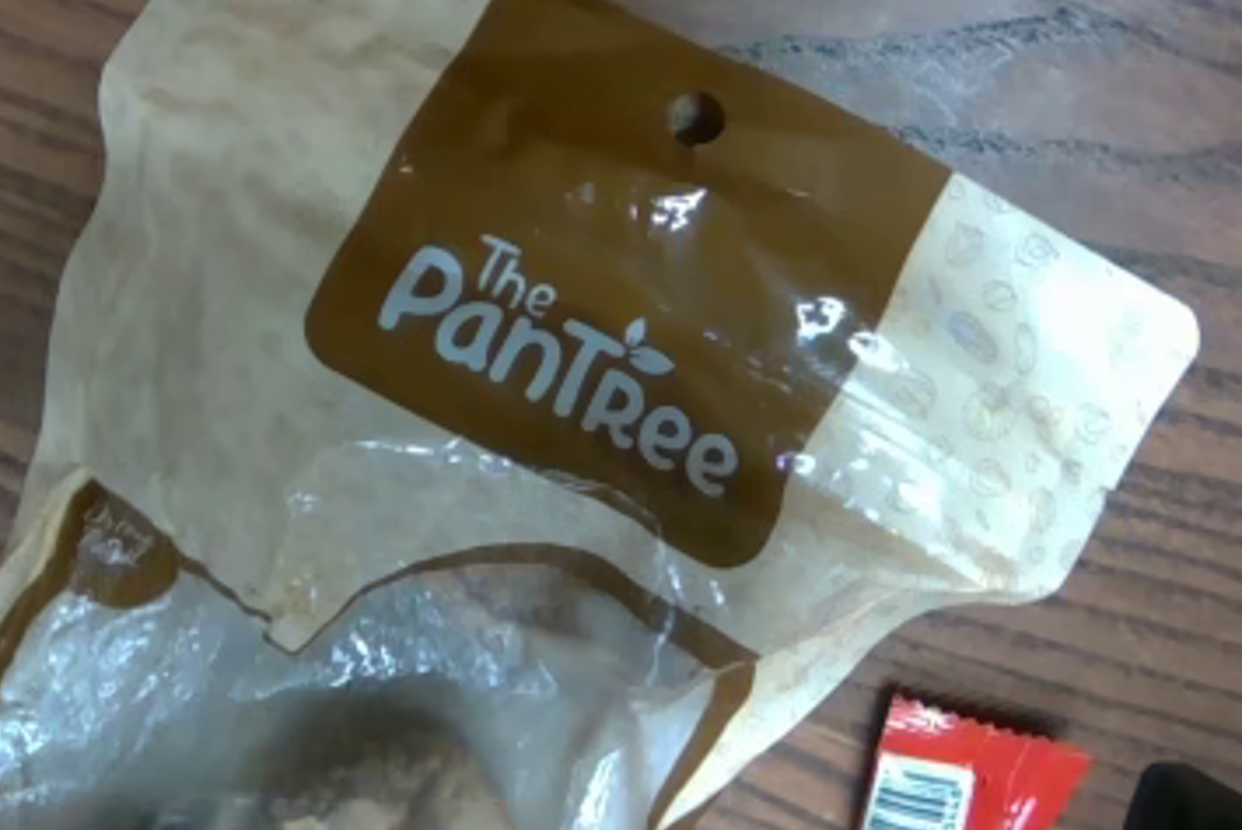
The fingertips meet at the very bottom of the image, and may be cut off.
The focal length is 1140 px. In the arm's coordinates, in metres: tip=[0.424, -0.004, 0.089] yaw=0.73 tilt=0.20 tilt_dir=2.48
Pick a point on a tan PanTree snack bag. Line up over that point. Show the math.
Tan PanTree snack bag: at (589, 386)
Where the gripper would land: (521, 541)
Error right in the picture ~ 0.009 m
Error up in the picture ~ 0.022 m
Picture right, in the arm's axes = (cos(yaw), sin(yaw)) = (cos(0.73), sin(0.73)) = (0.745, 0.667)
Picture up, in the arm's axes = (-sin(yaw), cos(yaw)) = (-0.667, 0.745)
Move = error right * picture right + error up * picture up = 0.009 * (0.745, 0.667) + 0.022 * (-0.667, 0.745) = (-0.008, 0.022) m
Target = tip + move = (0.424, -0.004) + (-0.008, 0.022) = (0.416, 0.018) m
Distance to move = sqrt((-0.008)**2 + 0.022**2) = 0.023 m
Lined up before moving (within 0.02 m)? 0.023 >= 0.02, so no
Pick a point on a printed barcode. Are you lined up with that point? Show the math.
Printed barcode: at (921, 789)
Where the gripper would land: (521, 541)
Error right in the picture ~ 0.067 m
Error up in the picture ~ -0.050 m
Picture right, in the arm's axes = (cos(yaw), sin(yaw)) = (cos(0.73), sin(0.73)) = (0.745, 0.667)
Picture up, in the arm's axes = (-sin(yaw), cos(yaw)) = (-0.667, 0.745)
Move = error right * picture right + error up * picture up = 0.067 * (0.745, 0.667) + (-0.050) * (-0.667, 0.745) = (0.083, 0.007) m
Target = tip + move = (0.424, -0.004) + (0.083, 0.007) = (0.507, 0.003) m
Distance to move = sqrt(0.083**2 + 0.007**2) = 0.083 m
Lined up (within 0.02 m)? 0.083 >= 0.02, so no
